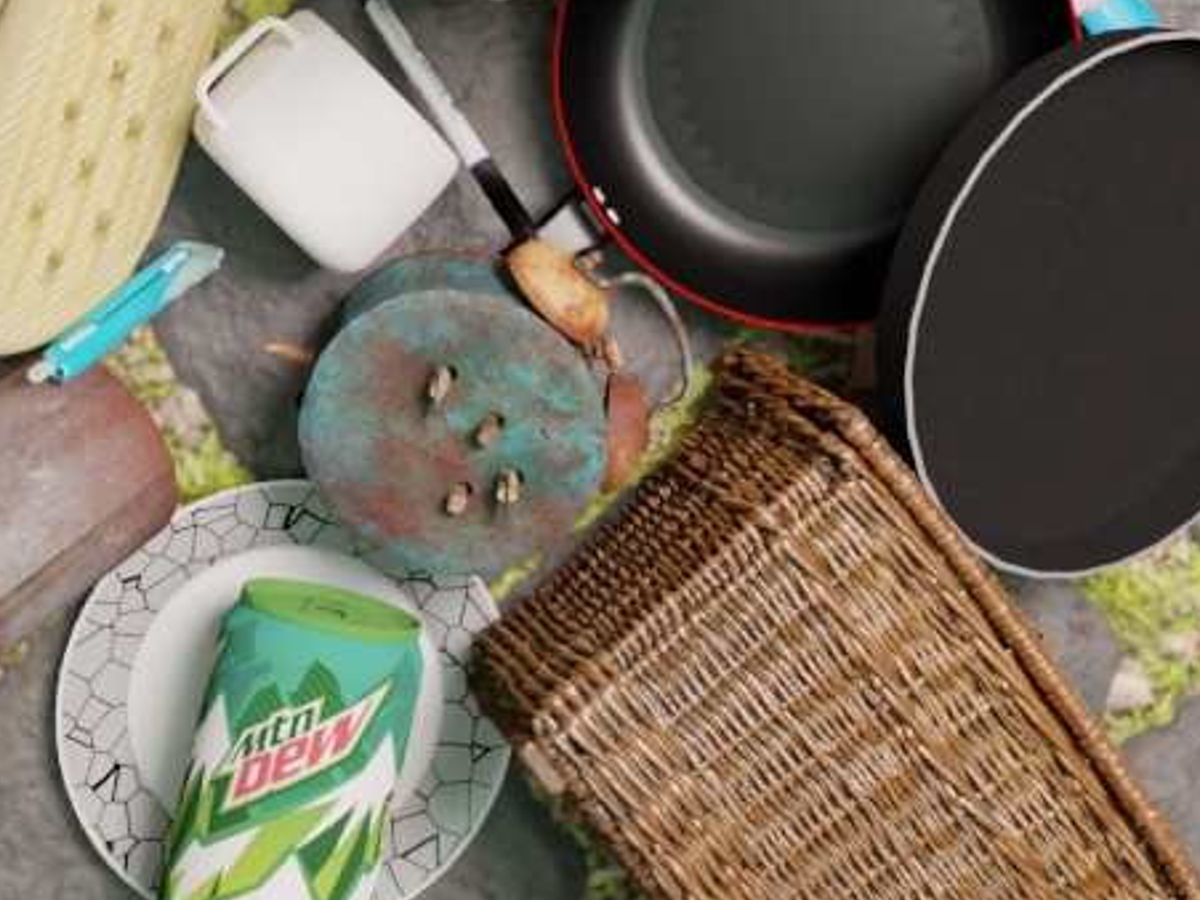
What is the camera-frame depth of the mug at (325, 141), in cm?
96.5
